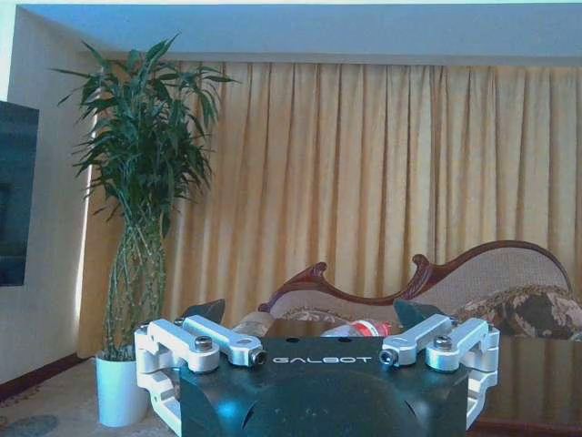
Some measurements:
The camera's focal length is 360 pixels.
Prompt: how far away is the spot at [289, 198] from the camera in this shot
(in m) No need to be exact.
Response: 2.6

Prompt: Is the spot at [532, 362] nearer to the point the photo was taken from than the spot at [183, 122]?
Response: yes

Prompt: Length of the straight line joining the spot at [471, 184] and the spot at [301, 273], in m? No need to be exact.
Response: 1.4

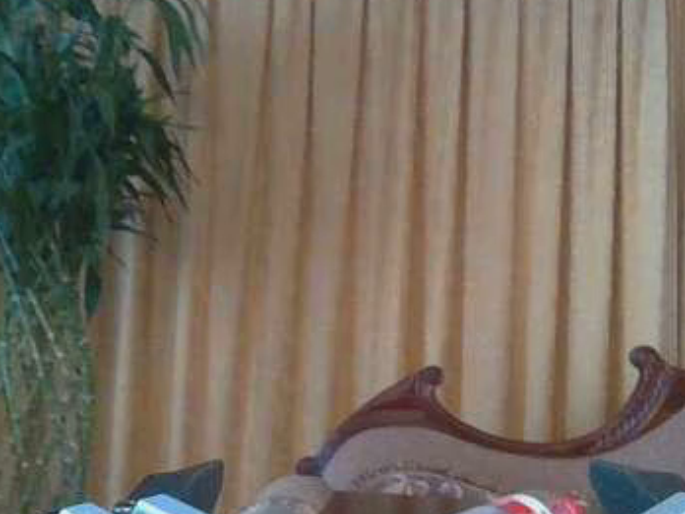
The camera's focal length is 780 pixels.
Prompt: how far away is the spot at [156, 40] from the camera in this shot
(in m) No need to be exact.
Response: 2.7

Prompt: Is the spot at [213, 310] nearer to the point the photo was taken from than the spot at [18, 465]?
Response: no

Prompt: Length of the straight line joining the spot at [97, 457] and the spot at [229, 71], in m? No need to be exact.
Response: 1.4

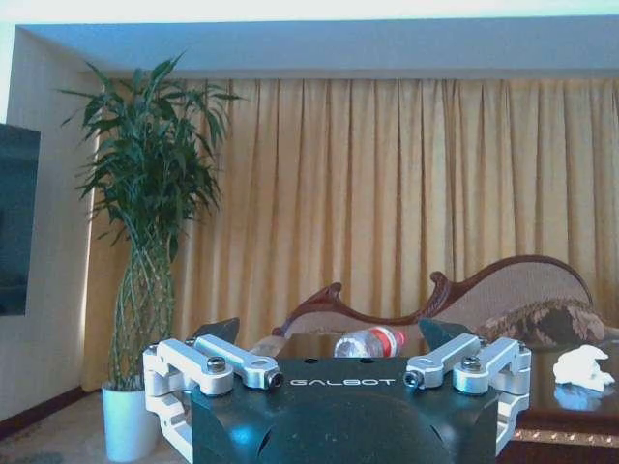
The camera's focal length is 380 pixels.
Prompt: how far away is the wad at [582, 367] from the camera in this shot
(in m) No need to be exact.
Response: 0.6

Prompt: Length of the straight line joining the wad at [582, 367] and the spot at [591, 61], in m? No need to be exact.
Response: 2.5

